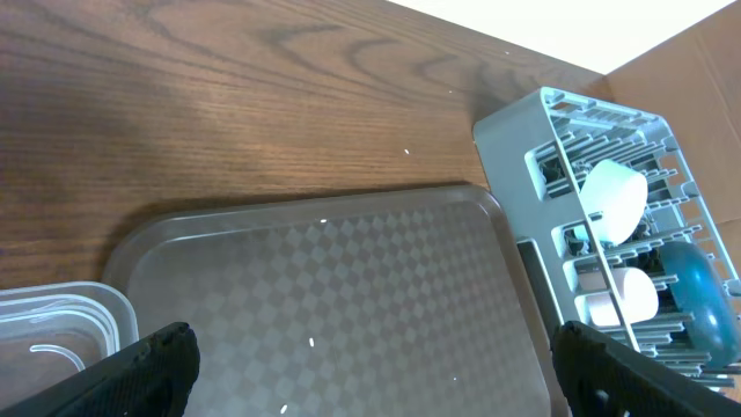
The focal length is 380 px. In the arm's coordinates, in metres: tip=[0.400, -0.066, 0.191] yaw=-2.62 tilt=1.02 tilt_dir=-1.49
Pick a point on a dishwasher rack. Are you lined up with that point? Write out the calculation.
Dishwasher rack: at (554, 145)
Going straight down, the gripper lands at: (198, 361)
Offset right in the picture ≈ 0.327 m
Offset up in the picture ≈ 0.242 m
Picture right, in the arm's axes = (cos(yaw), sin(yaw)) = (cos(-2.62), sin(-2.62)) = (-0.867, -0.498)
Picture up, in the arm's axes = (-sin(yaw), cos(yaw)) = (0.498, -0.867)
Move = offset right · picture right + offset up · picture up = 0.327 · (-0.867, -0.498) + 0.242 · (0.498, -0.867) = (-0.163, -0.373) m
New position = tip + move = (0.400, -0.066) + (-0.163, -0.373) = (0.237, -0.439) m
Length of the move = √((-0.163)² + (-0.373)²) = 0.407 m
Lined up (within 0.02 m)? 0.407 ≥ 0.02, so no
